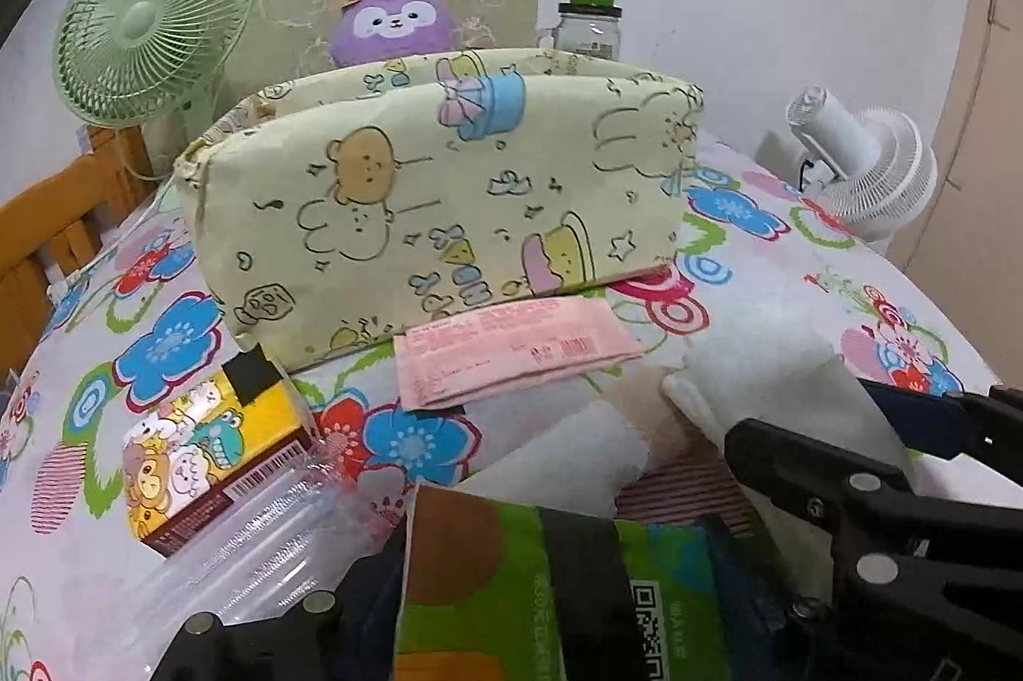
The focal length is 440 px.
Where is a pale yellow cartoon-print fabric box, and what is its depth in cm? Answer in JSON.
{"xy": [368, 202], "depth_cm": 11.9}
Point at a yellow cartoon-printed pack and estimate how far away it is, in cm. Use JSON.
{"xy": [208, 446], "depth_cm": 10.6}
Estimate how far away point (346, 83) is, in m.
0.187
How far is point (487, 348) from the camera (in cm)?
16.1
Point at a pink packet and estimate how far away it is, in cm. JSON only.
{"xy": [473, 355], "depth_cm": 15.9}
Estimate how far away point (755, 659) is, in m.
0.065
